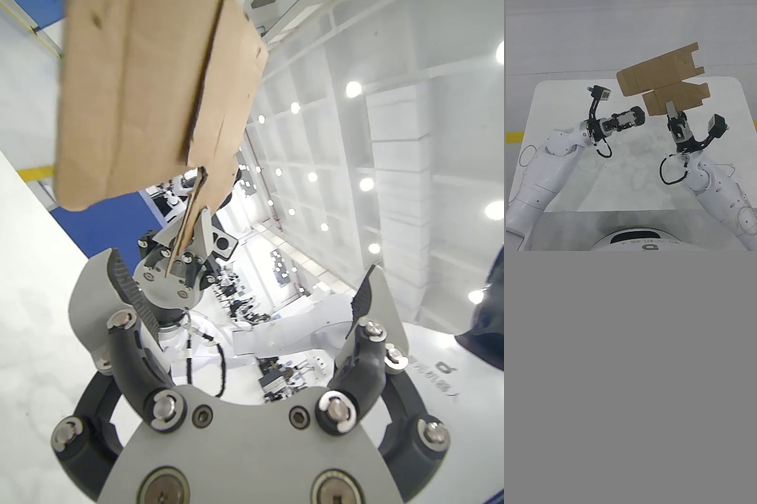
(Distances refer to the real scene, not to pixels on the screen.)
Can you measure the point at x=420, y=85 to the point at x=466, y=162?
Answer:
179.3cm
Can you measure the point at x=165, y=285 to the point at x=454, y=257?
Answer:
683.7cm
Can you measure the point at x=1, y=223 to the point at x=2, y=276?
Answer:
11.1cm
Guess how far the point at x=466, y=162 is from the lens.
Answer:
427.2cm
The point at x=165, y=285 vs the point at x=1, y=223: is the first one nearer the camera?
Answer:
Yes
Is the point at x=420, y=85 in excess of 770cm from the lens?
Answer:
No
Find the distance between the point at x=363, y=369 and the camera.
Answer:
7.1cm
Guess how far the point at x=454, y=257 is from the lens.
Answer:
511.5cm
